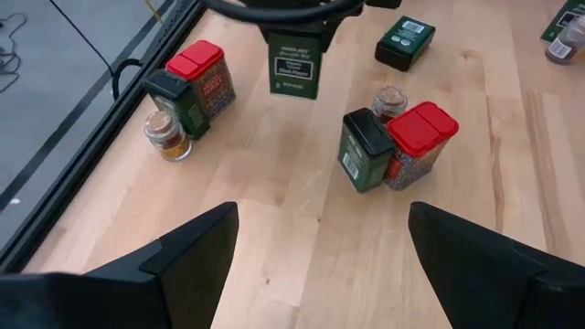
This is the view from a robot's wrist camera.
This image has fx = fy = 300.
What's the lateral misalignment of the small jar located at (163, 129) relative to the jaws (centimetres)? Tell me briefly.
Answer:
Roughly 16.3 cm left for the small jar located at (163, 129).
Could you estimate how far the green tin located at (366, 144) is from the fingertips of the gripper (centimetres)? Tell me briefly.
Answer:
Roughly 18.9 cm.
how much further does the gripper need to advance to be level with the small jar located at (163, 129)
Use centimetres. Tell me briefly.
Answer:
Something like 23.8 cm.
